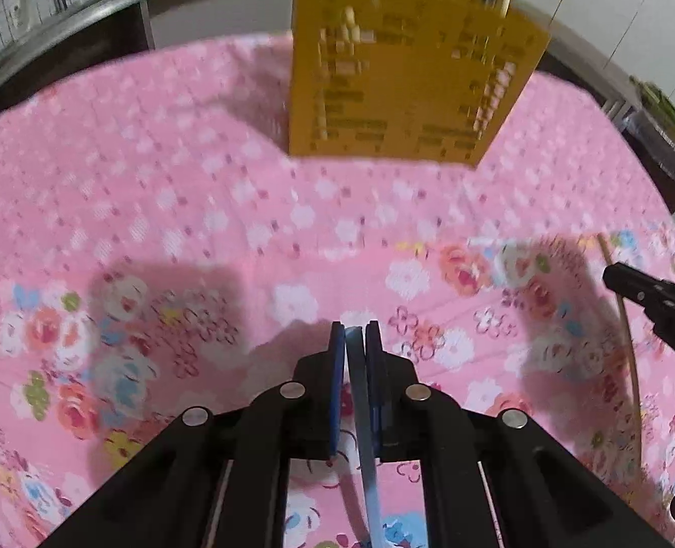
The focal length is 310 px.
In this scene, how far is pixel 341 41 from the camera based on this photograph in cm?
12.9

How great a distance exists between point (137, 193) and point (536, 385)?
0.290m

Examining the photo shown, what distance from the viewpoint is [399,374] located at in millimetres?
84

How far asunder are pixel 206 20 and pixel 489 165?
100.6cm

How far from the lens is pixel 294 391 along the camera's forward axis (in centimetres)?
7.4

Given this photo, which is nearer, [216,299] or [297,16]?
[297,16]

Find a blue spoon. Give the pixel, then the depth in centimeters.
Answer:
(372, 504), 10.9 centimeters

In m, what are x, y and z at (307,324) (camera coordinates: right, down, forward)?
(-0.015, 0.026, 0.161)

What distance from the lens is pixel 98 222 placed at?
165 millimetres

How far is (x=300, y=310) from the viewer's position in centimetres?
16.4

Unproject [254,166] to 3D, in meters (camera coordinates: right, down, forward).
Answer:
(-0.057, -0.072, 0.197)

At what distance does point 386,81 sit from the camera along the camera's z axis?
0.155 m

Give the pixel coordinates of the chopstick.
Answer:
(628,337)

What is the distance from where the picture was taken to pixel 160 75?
23.5 cm

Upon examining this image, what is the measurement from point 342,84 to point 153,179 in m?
0.141

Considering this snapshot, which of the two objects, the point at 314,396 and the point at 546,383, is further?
the point at 546,383

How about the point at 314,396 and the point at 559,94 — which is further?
the point at 559,94

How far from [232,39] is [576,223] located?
414 mm

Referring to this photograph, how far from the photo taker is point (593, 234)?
22.0 cm

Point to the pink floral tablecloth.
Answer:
(152, 216)
